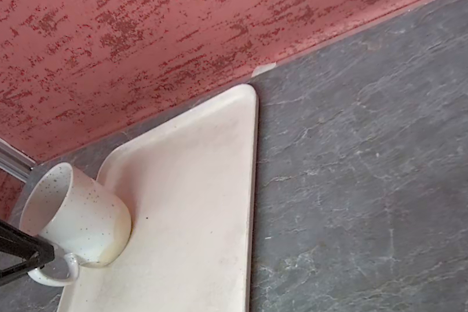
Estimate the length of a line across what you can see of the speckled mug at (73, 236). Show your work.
Physical size ~ 11.8 cm
Opposite edges: (23, 202), (111, 262)
Size in the image = sqrt((111 - 23)**2 + (262 - 202)**2) = 107 px
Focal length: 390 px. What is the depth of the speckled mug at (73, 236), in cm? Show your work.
Depth = focal length * physical size / size in the image = 390 * 11.8 / 107 = 43.0 cm
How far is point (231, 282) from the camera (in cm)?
34.6
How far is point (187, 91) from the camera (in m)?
0.566
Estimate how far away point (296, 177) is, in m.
0.363
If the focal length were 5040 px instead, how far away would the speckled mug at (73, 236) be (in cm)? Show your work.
Depth = focal length * physical size / size in the image = 5040 * 11.8 / 107 = 555.8 cm
